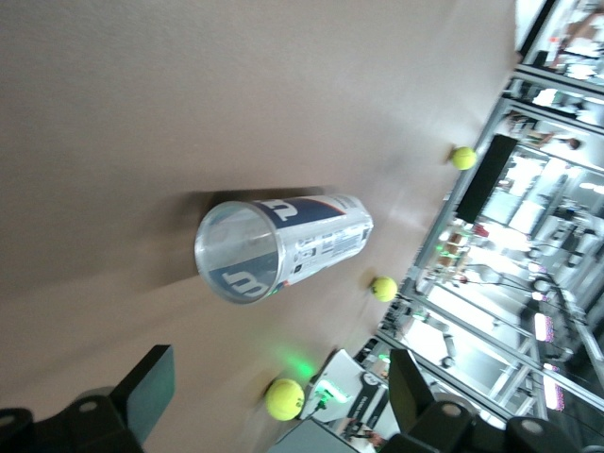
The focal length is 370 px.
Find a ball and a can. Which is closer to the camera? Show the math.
Ball: at (284, 398), depth ≈ 61.6 cm
Can: at (284, 244), depth ≈ 25.6 cm
Depths: 25.6 < 61.6
Closer: can
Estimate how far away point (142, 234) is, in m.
0.235
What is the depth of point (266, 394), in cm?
63.9
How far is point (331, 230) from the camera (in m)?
0.322
